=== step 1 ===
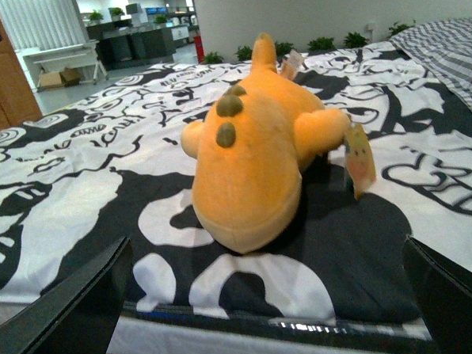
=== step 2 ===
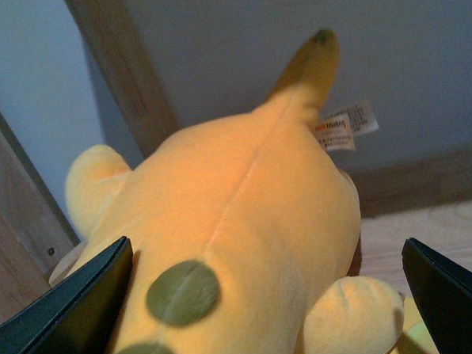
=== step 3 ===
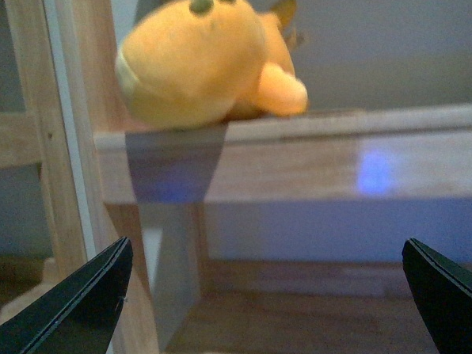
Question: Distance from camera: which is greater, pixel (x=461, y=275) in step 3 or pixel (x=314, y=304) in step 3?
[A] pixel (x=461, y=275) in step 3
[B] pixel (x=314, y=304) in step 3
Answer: B

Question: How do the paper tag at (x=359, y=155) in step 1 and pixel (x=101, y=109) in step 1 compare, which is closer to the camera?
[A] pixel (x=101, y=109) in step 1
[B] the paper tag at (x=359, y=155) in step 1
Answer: B

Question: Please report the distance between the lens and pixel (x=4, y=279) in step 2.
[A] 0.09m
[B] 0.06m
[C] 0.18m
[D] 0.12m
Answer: C

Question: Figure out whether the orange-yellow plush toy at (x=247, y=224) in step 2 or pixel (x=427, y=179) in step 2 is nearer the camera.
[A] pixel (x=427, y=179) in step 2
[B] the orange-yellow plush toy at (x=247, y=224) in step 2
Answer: B

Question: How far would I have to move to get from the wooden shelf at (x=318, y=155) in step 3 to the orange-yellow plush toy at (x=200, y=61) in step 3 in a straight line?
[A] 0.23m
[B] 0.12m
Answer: B

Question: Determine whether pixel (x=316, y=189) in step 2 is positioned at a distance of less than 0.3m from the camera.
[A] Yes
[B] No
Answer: A

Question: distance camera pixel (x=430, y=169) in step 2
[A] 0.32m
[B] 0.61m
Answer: A

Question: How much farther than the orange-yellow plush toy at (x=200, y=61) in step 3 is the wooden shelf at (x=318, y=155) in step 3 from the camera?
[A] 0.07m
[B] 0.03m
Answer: B

